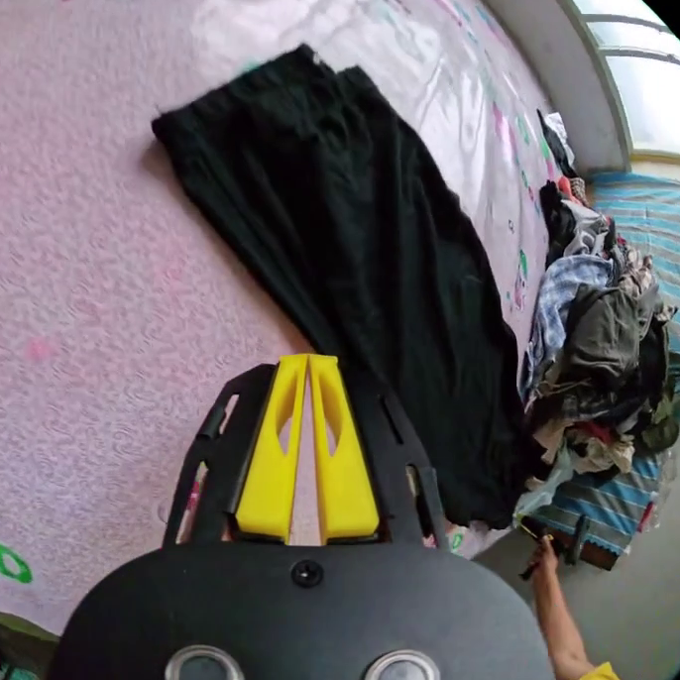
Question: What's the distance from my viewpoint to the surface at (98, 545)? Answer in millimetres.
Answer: 135 millimetres

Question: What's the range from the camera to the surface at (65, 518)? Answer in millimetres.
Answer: 120 millimetres

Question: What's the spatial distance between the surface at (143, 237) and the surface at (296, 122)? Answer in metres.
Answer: 0.167 metres

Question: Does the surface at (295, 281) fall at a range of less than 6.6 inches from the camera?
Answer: no

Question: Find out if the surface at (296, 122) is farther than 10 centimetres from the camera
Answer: yes

